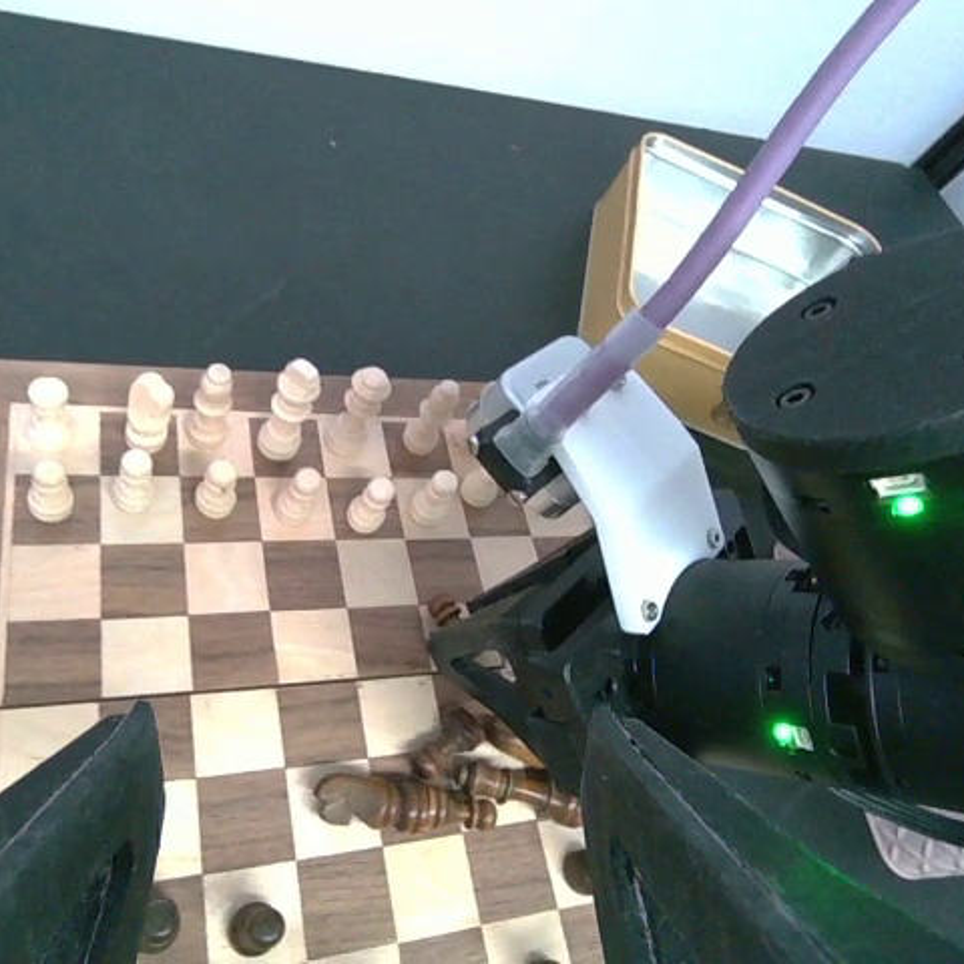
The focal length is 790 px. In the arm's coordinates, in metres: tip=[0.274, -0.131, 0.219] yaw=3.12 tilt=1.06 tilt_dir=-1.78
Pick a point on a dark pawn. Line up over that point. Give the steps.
Dark pawn: at (258, 928)
Where the gripper would land: (189, 901)
Gap right in the image ≈ 0.020 m
Gap up in the image ≈ -0.008 m
Image right, in the arm's axes = (cos(yaw), sin(yaw)) = (cos(3.12), sin(3.12)) = (-1.000, 0.022)
Image up, in the arm's axes = (-sin(yaw), cos(yaw)) = (-0.022, -1.000)
Move = gap right × image right + gap up × image up = 0.020 × (-1.000, 0.022) + (-0.008) × (-0.022, -1.000) = (-0.020, 0.008) m
Goal = tip + move = (0.274, -0.131) + (-0.020, 0.008) = (0.254, -0.123) m
Distance to move = √((-0.020)² + 0.008²) = 0.022 m
Lined up before the move (within 0.02 m)? 0.022 ≥ 0.02, so no
